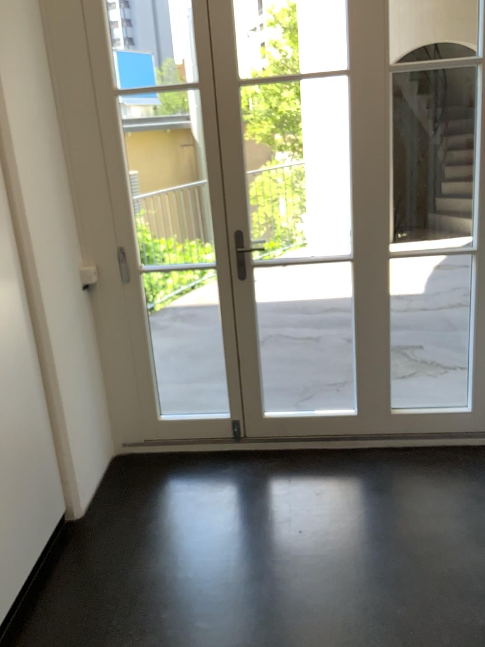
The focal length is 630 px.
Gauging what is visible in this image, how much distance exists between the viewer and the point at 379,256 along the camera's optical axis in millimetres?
2810

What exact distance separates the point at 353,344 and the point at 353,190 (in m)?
0.72

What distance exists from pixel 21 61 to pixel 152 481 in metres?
1.87

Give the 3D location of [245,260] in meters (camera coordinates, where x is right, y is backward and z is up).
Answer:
(0.01, -2.87, 0.29)

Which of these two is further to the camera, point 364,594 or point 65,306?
point 65,306

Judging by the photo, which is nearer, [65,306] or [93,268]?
[65,306]

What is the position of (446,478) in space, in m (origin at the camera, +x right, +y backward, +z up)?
(0.91, -2.80, -0.69)

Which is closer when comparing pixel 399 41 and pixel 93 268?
pixel 399 41

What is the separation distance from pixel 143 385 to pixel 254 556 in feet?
3.50

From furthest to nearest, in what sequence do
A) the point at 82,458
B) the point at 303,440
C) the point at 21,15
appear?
1. the point at 303,440
2. the point at 82,458
3. the point at 21,15

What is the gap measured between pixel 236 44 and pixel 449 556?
2189 millimetres

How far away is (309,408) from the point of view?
336 cm

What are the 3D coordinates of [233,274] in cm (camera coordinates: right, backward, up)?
(-4, -290, 23)

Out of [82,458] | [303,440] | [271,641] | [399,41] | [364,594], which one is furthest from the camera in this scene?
[303,440]

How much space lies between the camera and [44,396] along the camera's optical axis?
246 cm

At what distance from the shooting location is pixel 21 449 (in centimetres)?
224

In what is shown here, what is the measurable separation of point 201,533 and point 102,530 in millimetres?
419

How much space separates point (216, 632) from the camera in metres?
2.03

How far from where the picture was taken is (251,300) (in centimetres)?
293

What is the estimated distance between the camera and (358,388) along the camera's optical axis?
2984 mm

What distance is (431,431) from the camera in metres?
3.04

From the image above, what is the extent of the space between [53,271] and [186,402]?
1016 millimetres

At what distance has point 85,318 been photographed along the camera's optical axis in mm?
2924
